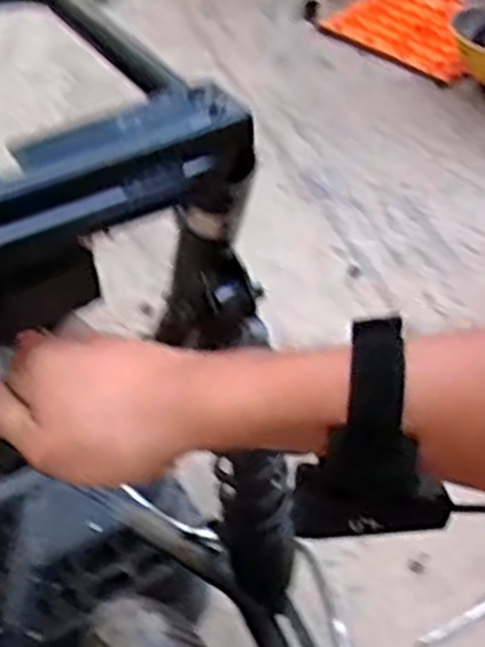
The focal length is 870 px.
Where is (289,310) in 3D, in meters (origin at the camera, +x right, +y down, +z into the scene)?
(0.066, -0.018, 1.217)

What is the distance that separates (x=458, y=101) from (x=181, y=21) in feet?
1.919

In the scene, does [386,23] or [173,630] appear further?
[386,23]

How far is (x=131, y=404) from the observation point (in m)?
0.356

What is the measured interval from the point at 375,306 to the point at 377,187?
27.2cm

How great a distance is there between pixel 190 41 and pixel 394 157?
20.32 inches

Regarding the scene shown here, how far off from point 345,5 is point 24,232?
1.634 meters

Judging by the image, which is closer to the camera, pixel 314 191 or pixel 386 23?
pixel 314 191

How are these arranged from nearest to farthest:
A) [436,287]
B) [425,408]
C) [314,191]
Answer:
[425,408]
[436,287]
[314,191]

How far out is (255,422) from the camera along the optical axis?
34.1 cm

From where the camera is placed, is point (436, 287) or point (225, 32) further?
point (225, 32)

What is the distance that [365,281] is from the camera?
1.255 metres

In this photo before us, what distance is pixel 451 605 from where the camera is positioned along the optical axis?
0.907 meters

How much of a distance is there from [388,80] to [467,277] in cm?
52.0

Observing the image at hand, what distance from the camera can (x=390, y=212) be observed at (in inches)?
53.68

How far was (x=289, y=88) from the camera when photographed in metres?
1.589

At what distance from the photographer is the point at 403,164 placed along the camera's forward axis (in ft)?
4.768

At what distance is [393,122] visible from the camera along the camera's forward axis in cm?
154.3

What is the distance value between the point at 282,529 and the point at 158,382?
8.55 inches

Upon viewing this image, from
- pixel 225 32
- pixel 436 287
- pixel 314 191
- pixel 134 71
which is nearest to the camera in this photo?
pixel 134 71

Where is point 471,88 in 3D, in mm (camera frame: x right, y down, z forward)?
(424, -432, 1624)

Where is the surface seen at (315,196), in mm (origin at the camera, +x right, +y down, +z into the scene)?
(118, -201, 1397)

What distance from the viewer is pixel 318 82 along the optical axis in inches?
63.59
